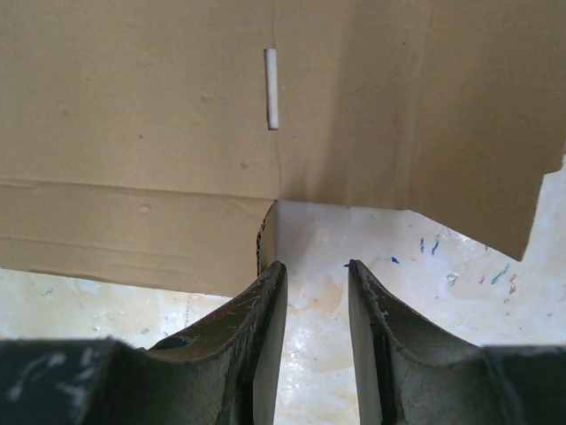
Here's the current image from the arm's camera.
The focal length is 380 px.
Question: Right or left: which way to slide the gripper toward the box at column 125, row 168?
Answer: The box at column 125, row 168? left.

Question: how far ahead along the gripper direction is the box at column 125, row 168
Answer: Around 4.7 centimeters to go.

